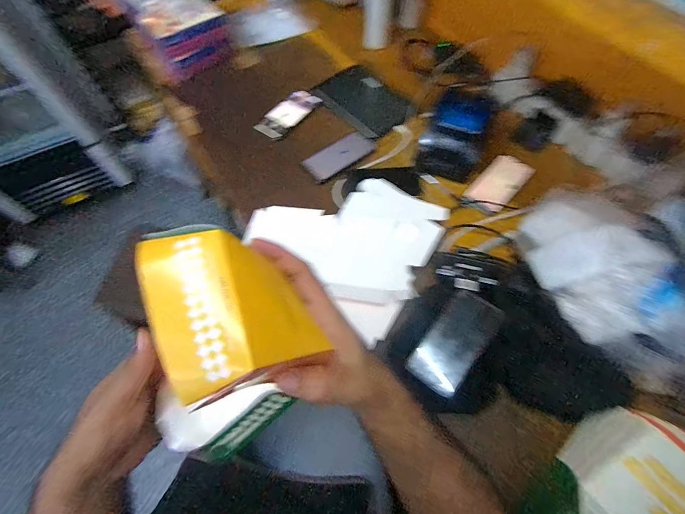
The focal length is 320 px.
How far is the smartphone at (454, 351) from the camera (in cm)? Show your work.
Opposite edges: (487, 301), (426, 386)
Actual size across the view ≈ 16.9 cm
Size in the image = √((487 − 426)² + (386 − 301)²) = 105 px
Distance = focal length × actual size ÷ size in the image = 320 × 16.9 ÷ 105 = 51.5 cm
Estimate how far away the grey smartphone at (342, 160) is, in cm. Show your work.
Opposite edges: (310, 173), (367, 138)
Actual size across the view ≈ 15.5 cm
Size in the image = √((367 − 310)² + (173 − 138)²) = 67 px
Distance = focal length × actual size ÷ size in the image = 320 × 15.5 ÷ 67 = 74.0 cm
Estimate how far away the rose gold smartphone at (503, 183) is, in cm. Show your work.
Opposite edges: (518, 159), (478, 205)
Actual size across the view ≈ 13.1 cm
Size in the image = √((518 − 478)² + (205 − 159)²) = 61 px
Distance = focal length × actual size ÷ size in the image = 320 × 13.1 ÷ 61 = 68.7 cm
